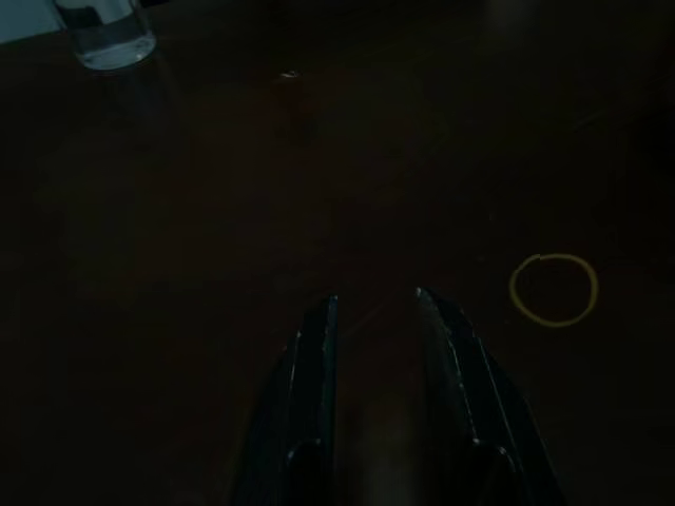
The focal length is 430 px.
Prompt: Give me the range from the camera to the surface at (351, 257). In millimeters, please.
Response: About 209 millimeters from the camera.

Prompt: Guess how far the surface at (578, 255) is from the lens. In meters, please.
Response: Its depth is about 0.193 meters.

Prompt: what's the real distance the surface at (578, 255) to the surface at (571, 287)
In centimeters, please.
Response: It comes to 1.9 centimeters.

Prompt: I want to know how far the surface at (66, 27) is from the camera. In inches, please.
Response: About 15.1 inches.

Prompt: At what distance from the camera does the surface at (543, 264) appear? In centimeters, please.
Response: The depth is 19.2 centimeters.

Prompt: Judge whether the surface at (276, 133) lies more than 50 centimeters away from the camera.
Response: No.

